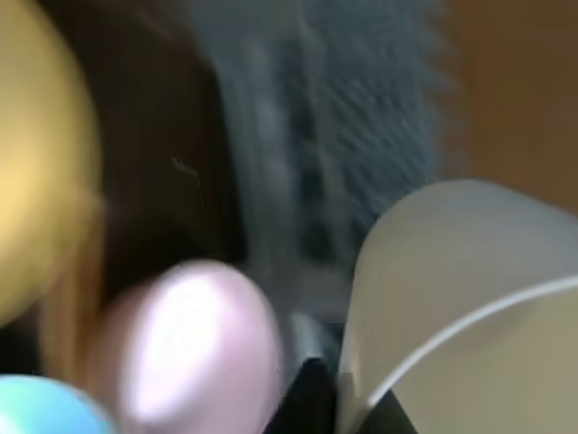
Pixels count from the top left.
In this image, the depth of the spot at pixel (463, 116) is roughly 0.82 meters.
Comparing the spot at pixel (351, 391) and the spot at pixel (169, 168), the smaller distance from the camera belongs to the spot at pixel (351, 391).
Of the spot at pixel (291, 180) and the spot at pixel (541, 231), the one with the larger depth is the spot at pixel (291, 180).
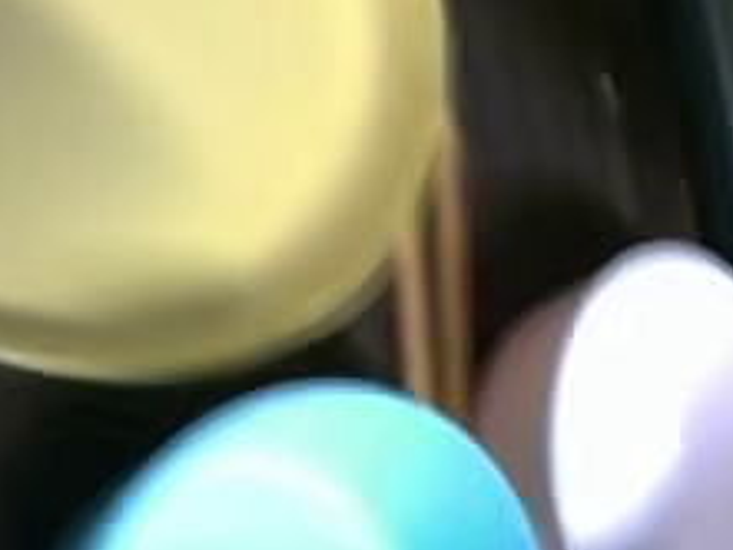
In this image, the depth of the spot at pixel (323, 342) is roughly 0.29 meters.
Comparing the spot at pixel (605, 84) and the spot at pixel (111, 217), the smaller distance from the camera belongs to the spot at pixel (111, 217).
Of the spot at pixel (469, 253) and the spot at pixel (184, 28), the one with the larger depth is the spot at pixel (469, 253).
